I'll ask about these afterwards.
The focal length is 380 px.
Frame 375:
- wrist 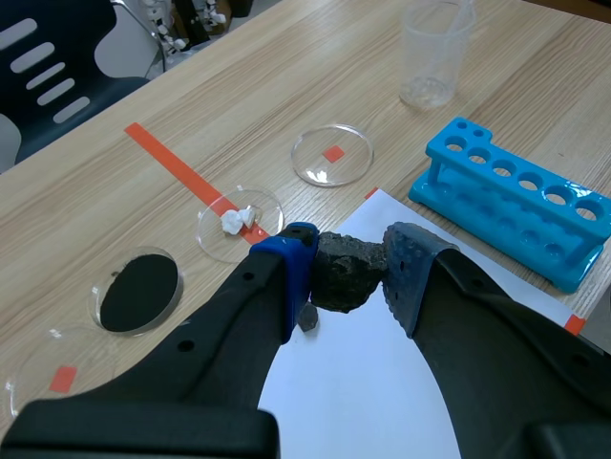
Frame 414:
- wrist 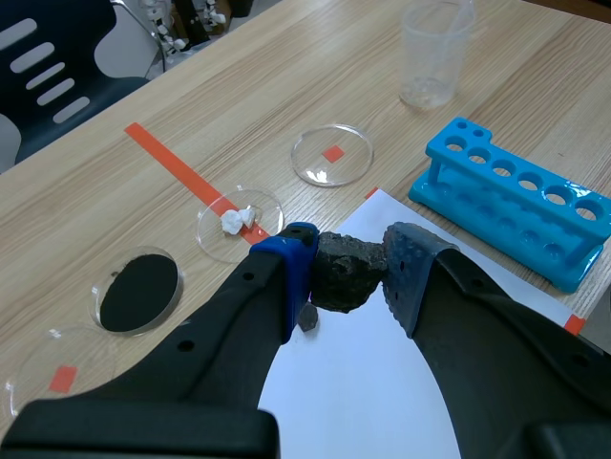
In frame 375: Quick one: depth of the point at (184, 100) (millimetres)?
497
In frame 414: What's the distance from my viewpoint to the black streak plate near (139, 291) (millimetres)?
343
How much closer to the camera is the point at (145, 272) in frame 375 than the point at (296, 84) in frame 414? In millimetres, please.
135
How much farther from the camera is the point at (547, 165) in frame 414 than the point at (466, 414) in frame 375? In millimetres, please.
281
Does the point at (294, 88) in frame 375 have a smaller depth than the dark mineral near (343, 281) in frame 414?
No
